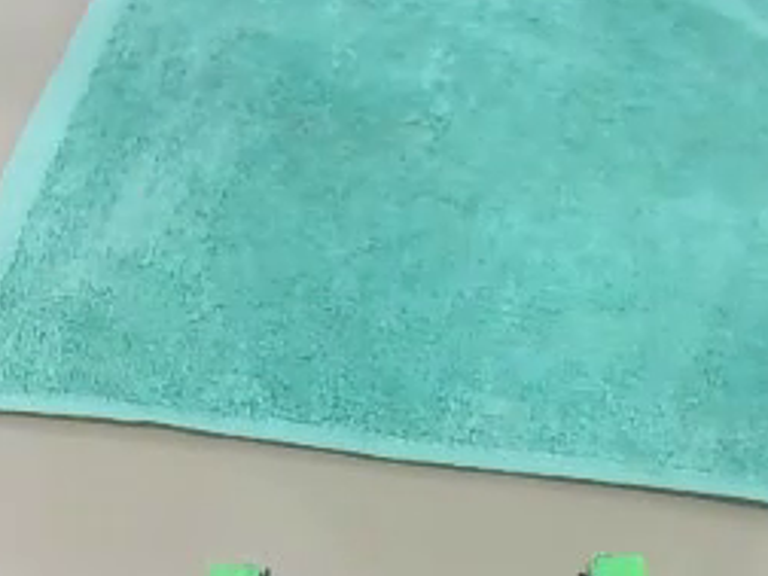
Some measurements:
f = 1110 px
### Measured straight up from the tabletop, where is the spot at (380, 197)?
0.0 cm.

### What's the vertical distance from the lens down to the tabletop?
33.6 cm.

